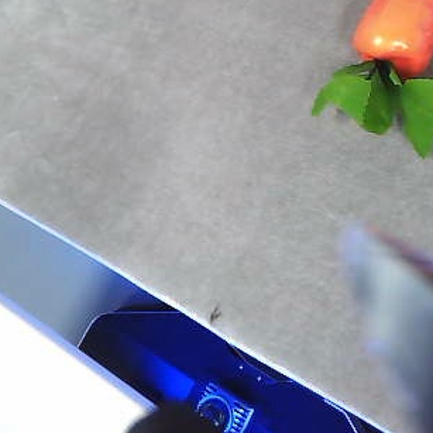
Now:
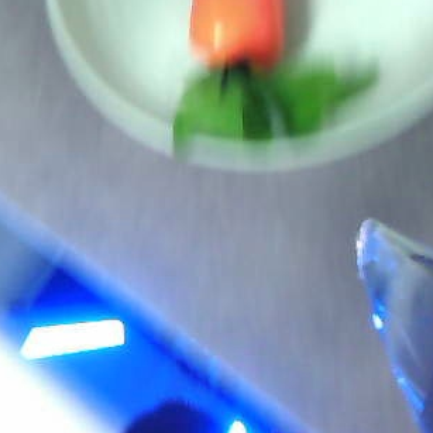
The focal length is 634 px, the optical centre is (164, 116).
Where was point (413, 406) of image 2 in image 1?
on the gripper
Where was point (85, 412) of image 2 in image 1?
on the gripper
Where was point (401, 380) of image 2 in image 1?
on the gripper
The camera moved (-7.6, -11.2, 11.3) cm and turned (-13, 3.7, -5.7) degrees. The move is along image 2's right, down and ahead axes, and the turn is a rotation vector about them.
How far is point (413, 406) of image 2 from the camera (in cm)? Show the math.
In image 1: it moves with the camera, so can't triangulate
Depth ≈ 5.4 cm
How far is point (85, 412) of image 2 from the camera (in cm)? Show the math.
In image 1: it moves with the camera, so can't triangulate
Depth ≈ 7.4 cm
